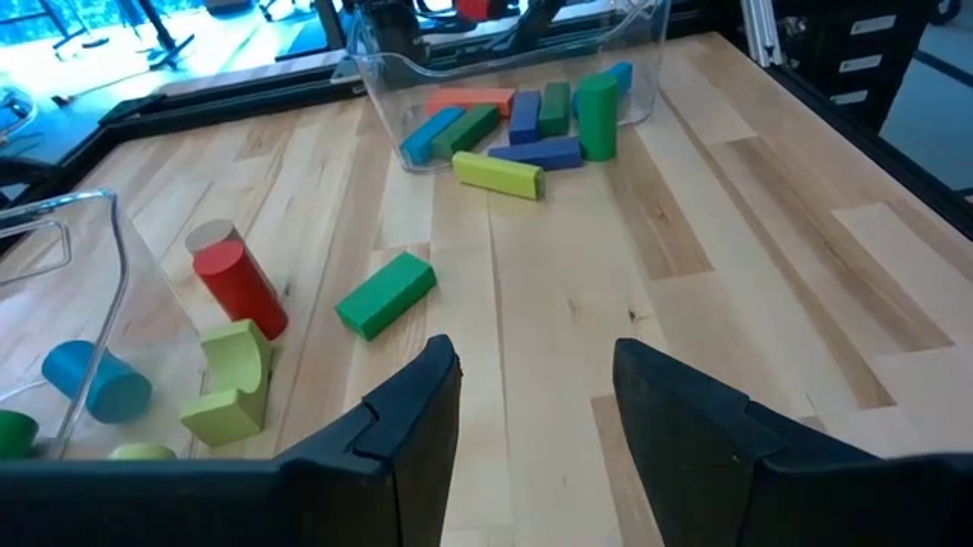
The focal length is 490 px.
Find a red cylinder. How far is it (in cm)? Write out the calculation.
Location: (224, 266)
Edge pixels: (211, 247), (275, 338)
Span in pixels = sqrt((275 - 211)^2 + (338 - 247)^2) = 111 px
Actual span: about 6.7 cm
Distance from the camera = focal length * actual span / span in pixels = 490 * 6.7 / 111 = 29.6 cm
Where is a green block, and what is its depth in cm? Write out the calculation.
Location: (400, 283)
Edge pixels: (348, 326), (424, 263)
Span in pixels = sqrt((424 - 348)^2 + (326 - 263)^2) = 99 px
Actual span: about 6.2 cm
Distance from the camera = focal length * actual span / span in pixels = 490 * 6.2 / 99 = 30.7 cm
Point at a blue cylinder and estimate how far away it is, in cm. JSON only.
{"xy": [119, 394], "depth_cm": 26.8}
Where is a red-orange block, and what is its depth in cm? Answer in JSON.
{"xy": [461, 98], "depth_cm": 39.3}
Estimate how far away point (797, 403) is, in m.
0.226
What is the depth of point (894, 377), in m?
0.227
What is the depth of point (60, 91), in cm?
339.8
